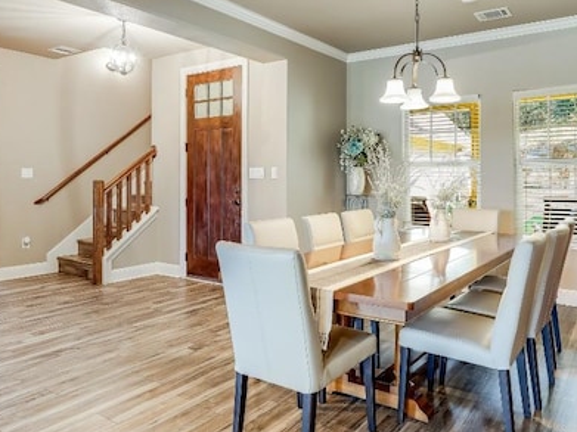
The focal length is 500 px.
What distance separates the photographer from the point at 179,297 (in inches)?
203

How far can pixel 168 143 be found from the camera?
621 cm

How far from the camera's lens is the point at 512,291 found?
6.82 ft

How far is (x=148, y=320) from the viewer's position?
4.37m

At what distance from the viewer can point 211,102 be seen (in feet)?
19.1

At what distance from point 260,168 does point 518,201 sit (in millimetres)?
2671

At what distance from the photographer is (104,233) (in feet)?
19.0

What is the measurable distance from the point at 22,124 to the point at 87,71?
3.64 ft

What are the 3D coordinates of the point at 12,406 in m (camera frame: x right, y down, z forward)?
(-1.44, 1.00, 2.84)

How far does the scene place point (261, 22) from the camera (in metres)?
4.60

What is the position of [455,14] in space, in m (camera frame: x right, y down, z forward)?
(1.51, -1.83, 4.29)

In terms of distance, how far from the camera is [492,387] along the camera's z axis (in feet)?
9.37

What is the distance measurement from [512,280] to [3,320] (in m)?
4.13

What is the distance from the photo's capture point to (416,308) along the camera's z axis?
1957 millimetres

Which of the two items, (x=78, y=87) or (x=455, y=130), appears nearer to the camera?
(x=455, y=130)

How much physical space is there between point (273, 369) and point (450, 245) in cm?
173

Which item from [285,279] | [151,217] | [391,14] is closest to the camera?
[285,279]

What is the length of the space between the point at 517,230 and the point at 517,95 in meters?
1.35

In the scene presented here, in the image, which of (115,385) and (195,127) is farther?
(195,127)

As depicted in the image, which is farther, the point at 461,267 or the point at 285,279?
the point at 461,267

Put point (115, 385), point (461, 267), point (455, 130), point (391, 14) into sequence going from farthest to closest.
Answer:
point (455, 130)
point (391, 14)
point (115, 385)
point (461, 267)

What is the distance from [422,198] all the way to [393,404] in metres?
3.23

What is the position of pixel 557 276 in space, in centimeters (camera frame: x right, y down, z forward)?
(157, 35, 281)
